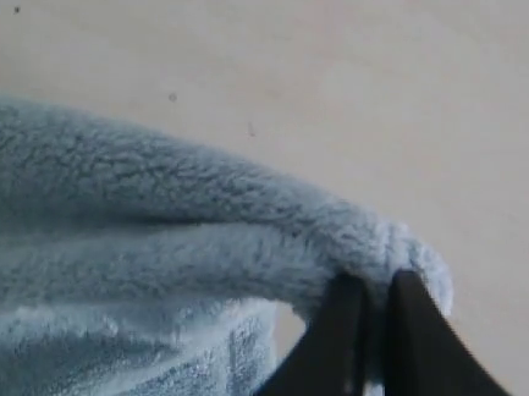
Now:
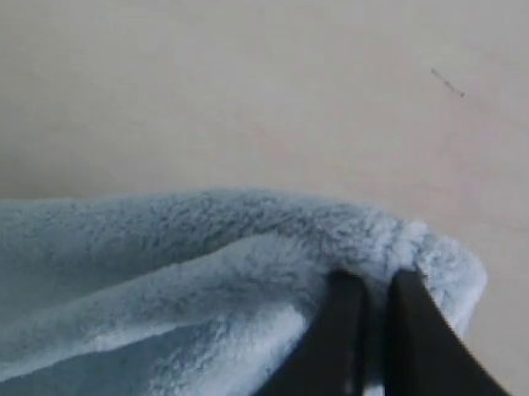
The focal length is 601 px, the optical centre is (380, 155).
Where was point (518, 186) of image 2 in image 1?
[379, 28]
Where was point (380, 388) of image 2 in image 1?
on the gripper
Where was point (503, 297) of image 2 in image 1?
[359, 129]
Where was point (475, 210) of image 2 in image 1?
[338, 47]
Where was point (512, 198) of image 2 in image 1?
[373, 39]
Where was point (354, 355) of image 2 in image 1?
on the gripper
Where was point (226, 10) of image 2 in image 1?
out of view
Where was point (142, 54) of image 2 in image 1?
out of view
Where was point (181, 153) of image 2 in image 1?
out of view
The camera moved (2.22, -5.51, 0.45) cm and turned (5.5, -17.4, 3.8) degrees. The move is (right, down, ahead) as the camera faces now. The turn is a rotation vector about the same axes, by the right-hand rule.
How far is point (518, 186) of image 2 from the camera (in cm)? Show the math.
Match in image 1: (379, 28)
Lens distortion: small
Without the rotation = (379, 28) rotated by (-5.5, 17.4, -3.8) degrees = (559, 77)
Shift in y = 77 − 186 = -109 px
Pixels from centre = 77 − 155 = -78 px
Depth = (focal length × move down − pixels from centre × move ahead) / shift = (601 × (-5.51) − (-78) × 0.45) / (-109) = (-3311.51 − (-35.1)) / (-109) = -3276.41 / (-109) = 30.1 cm
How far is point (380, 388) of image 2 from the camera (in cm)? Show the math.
Match in image 1: it moves with the camera, so can't triangulate
Estimated depth ≈ 11.1 cm
